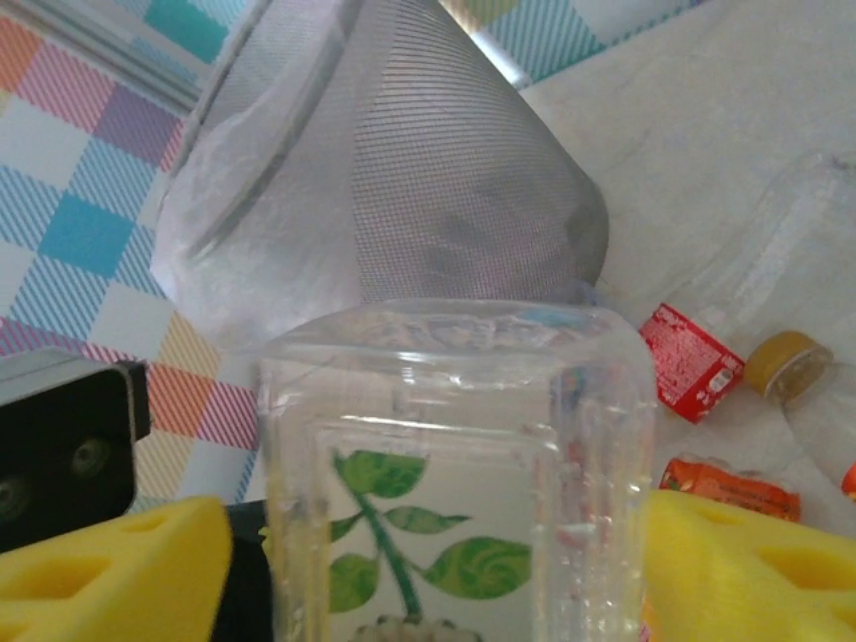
Which way should the wrist camera pan, right or left, to push the bottle near (763,288) out of the image soonest?

Left.

Is 'go right' good advice for getting the gripper to the bottle near (763,288), judging by the camera view?

Yes.

